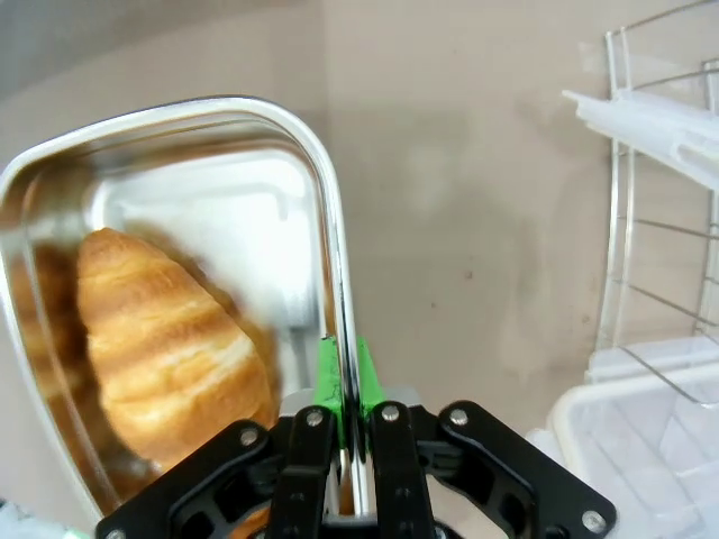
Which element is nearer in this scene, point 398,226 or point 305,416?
point 305,416

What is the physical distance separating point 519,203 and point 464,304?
60 mm

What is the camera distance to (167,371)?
0.16 meters

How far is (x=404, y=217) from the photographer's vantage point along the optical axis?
204mm

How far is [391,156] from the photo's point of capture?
0.655ft

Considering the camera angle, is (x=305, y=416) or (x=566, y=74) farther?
(x=566, y=74)

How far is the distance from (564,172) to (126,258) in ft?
0.72

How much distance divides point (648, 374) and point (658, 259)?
7.0 centimetres

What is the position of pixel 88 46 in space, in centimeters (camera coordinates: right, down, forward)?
(-19.4, -16.1, 20.6)

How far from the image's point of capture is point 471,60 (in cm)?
18.5

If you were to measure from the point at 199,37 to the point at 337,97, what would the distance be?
9.6cm

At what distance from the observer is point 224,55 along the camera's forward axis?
19.9 cm

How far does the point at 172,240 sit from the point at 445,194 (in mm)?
139

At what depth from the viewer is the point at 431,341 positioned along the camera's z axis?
0.21 metres

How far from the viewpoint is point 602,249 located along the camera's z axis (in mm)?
196

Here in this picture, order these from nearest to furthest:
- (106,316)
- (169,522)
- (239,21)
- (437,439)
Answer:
(169,522) → (437,439) → (106,316) → (239,21)

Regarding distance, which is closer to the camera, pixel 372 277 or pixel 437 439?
pixel 437 439

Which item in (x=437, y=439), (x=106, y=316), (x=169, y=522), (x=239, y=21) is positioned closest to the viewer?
(x=169, y=522)

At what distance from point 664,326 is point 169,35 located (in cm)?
35.1

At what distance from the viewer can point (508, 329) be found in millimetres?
209

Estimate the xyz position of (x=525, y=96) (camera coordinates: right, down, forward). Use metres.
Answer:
(0.083, -0.093, 0.186)

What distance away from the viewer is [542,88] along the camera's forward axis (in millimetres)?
184

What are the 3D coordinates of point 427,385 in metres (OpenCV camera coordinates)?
(0.035, 0.061, 0.218)
